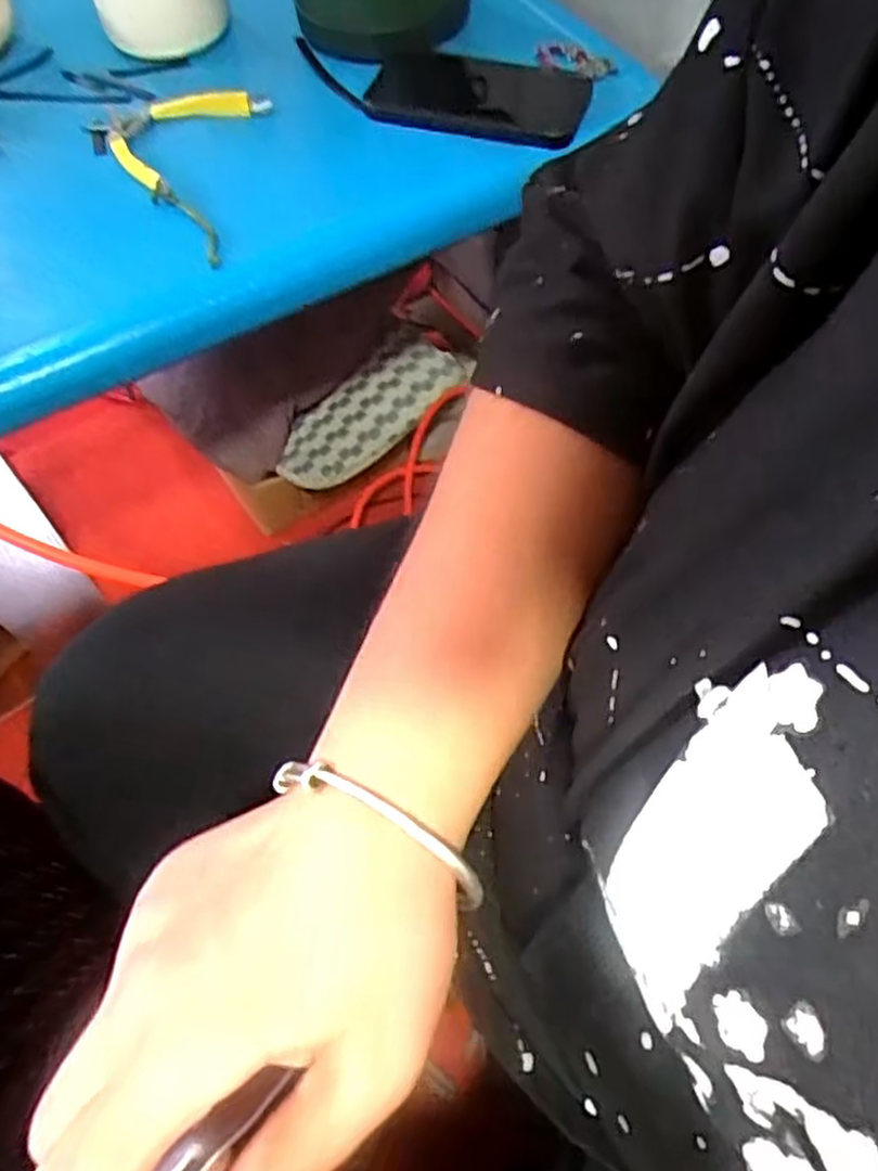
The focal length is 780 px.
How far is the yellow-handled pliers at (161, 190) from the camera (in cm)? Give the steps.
Edge pixels: (270, 100), (212, 266)
Physical size parallel to the image plane ≈ 13.2 cm
Size in the image = √((270 − 212)² + (266 − 100)²) = 176 px
Depth = focal length × physical size / size in the image = 780 × 13.2 / 176 = 58.5 cm
